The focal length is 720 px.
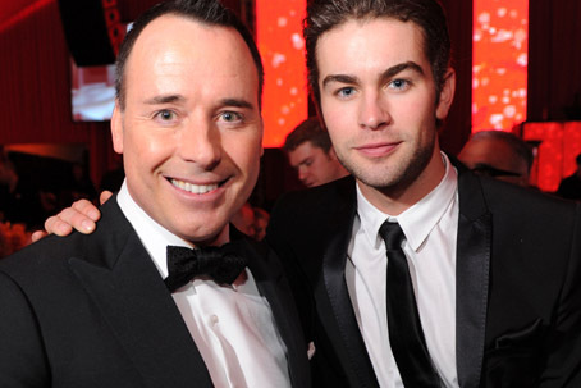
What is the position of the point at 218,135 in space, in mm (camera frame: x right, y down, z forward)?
(-122, -99, 1218)

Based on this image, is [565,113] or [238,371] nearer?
[238,371]

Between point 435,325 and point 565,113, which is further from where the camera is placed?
point 565,113

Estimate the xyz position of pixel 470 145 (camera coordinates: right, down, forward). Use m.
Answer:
(0.68, -0.18, 2.72)

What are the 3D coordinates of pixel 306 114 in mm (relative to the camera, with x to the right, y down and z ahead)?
(220, -1093, 9964)

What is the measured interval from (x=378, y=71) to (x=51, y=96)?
11.5 m

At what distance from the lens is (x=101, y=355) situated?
3.62 feet

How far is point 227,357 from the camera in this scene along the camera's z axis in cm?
125

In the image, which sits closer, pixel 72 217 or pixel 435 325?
pixel 72 217

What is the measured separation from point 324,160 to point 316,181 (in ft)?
0.33

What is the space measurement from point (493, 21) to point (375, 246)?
916 cm

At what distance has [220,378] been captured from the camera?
4.05ft

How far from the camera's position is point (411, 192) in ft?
5.35

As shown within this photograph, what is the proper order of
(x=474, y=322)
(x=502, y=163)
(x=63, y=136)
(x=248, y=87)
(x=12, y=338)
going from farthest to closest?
(x=63, y=136)
(x=502, y=163)
(x=474, y=322)
(x=248, y=87)
(x=12, y=338)

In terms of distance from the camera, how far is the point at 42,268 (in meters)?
1.13

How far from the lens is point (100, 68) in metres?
11.6

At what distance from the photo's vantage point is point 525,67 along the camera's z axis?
32.8 ft

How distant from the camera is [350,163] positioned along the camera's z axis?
1.59 metres

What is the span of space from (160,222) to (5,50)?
12423 millimetres

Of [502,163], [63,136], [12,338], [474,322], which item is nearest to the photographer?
[12,338]

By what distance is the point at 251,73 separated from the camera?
1263 millimetres

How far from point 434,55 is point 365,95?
7.8 inches

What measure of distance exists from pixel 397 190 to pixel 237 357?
22.6 inches
